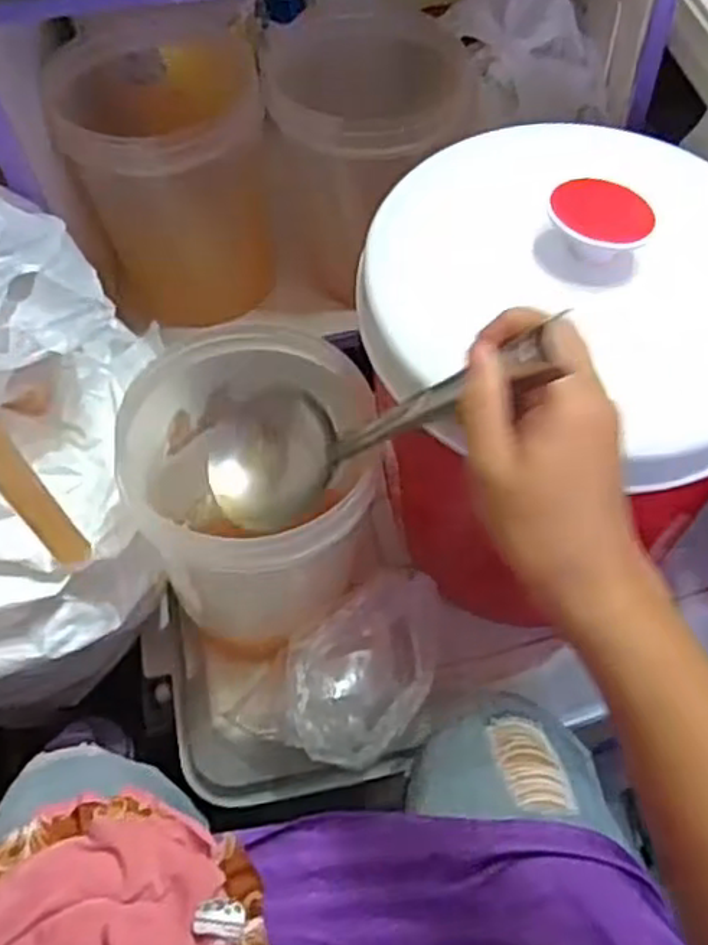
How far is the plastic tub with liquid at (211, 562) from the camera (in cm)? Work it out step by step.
Edges: (250, 324), (250, 652)
Actual size ≈ 23.7 cm
Apparent size = 652 - 324 = 328 px
Focal length ≈ 860 px
Depth = focal length * actual size / apparent size = 860 * 23.7 / 328 = 62.1 cm
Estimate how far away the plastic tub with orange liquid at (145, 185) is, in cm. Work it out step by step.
Edges: (157, 8), (159, 325)
Actual size ≈ 28.5 cm
Apparent size = sqrt((159 - 157)^2 + (325 - 8)^2) = 317 px
Depth = focal length * actual size / apparent size = 860 * 28.5 / 317 = 77.3 cm
